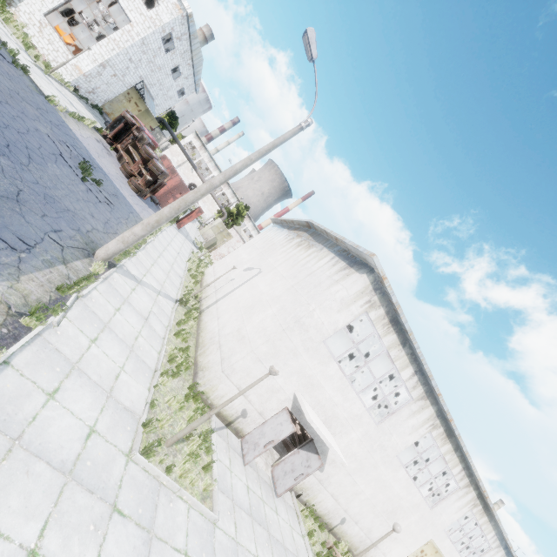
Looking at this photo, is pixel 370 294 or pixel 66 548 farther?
pixel 370 294

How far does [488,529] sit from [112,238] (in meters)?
27.8

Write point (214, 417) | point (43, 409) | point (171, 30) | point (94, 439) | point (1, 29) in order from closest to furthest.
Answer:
point (43, 409) < point (94, 439) < point (214, 417) < point (1, 29) < point (171, 30)

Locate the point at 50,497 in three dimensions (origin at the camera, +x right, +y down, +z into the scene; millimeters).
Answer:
(-3355, 3227, 4105)

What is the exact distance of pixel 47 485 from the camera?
4.16 metres

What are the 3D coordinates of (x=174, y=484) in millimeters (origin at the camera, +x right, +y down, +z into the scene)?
(-2344, 4639, 6277)

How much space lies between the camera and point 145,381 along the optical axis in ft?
25.9

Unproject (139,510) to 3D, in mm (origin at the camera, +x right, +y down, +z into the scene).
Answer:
(-2630, 4395, 5277)

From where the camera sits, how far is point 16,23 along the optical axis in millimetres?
18172

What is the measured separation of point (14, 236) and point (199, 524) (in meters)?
8.05

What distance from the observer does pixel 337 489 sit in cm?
1329

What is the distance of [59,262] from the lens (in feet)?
25.1

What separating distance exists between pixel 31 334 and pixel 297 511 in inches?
482

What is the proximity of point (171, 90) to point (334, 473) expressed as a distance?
41074mm

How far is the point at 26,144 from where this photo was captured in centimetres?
1005

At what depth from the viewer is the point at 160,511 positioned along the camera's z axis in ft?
18.7

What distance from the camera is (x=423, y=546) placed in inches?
647

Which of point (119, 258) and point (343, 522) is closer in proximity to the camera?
point (119, 258)

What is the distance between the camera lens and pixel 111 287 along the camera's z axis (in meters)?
9.34

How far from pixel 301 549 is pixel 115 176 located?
22016 mm

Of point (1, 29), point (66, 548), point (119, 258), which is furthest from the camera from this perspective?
point (1, 29)

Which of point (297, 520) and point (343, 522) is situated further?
point (343, 522)

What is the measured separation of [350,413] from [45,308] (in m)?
11.4
